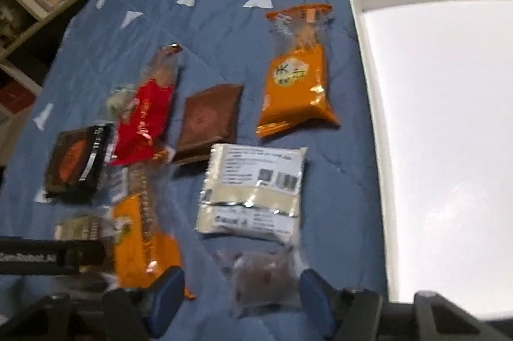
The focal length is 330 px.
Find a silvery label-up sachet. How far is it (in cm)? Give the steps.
Position in the image: (254, 193)
Endpoints: (246, 236), (260, 147)
Size in pixels = sqrt((260 - 246)^2 + (236 - 147)^2) = 90 px
Actual size: about 6.3 cm
Depth = focal length * actual size / size in pixels = 330 * 6.3 / 90 = 23.1 cm
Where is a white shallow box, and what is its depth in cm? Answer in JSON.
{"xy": [364, 43], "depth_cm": 20.0}
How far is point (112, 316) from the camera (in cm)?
7.7
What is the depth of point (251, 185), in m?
0.223
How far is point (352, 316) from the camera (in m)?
0.079
